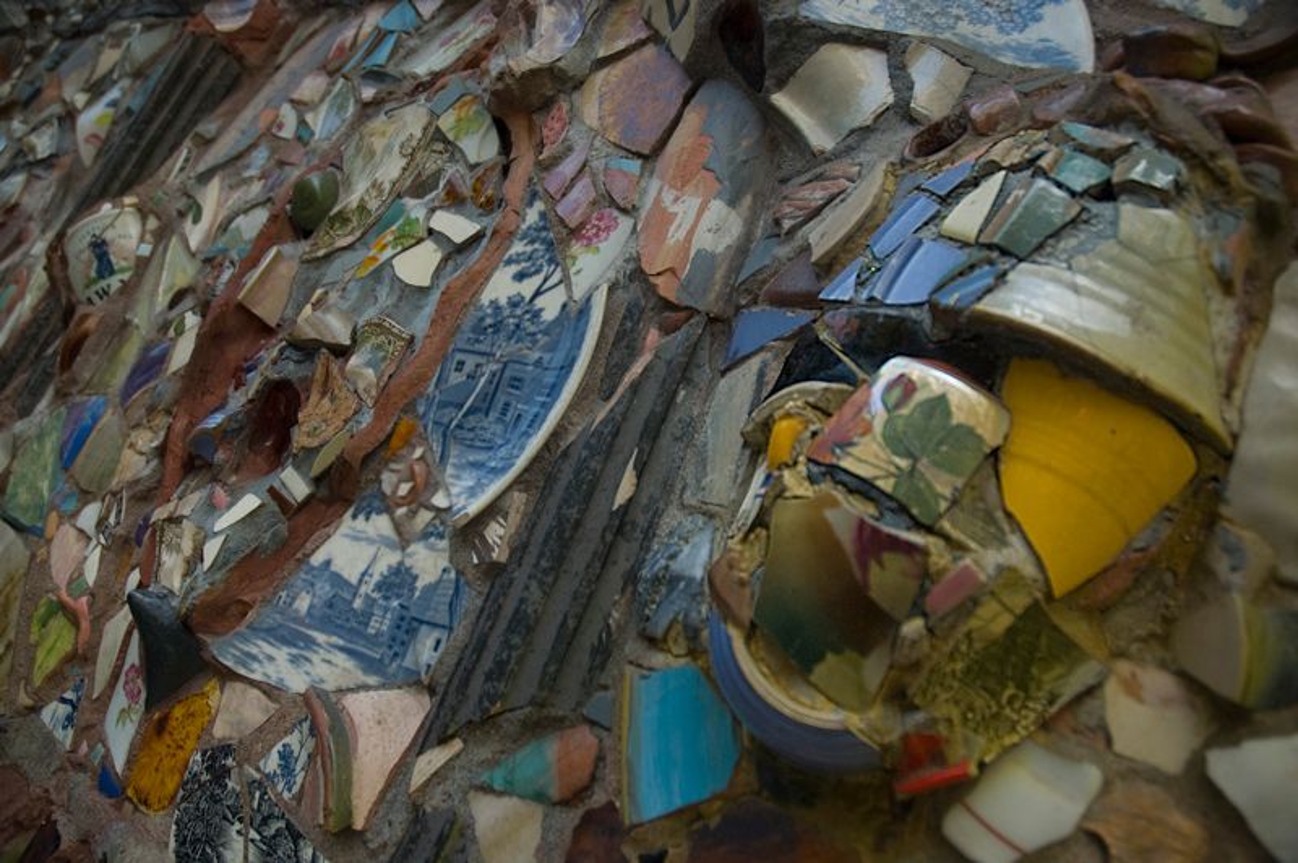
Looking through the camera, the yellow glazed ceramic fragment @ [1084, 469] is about 499mm away.
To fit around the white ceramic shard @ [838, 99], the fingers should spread 53mm.
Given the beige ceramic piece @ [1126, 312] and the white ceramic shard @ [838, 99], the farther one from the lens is the white ceramic shard.
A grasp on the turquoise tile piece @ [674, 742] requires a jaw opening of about 60mm.
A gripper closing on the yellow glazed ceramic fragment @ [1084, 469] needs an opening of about 90mm.
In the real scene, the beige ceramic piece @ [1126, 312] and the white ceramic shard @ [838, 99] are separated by 274mm, point to point.
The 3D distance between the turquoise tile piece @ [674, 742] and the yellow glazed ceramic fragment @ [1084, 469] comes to 245mm.
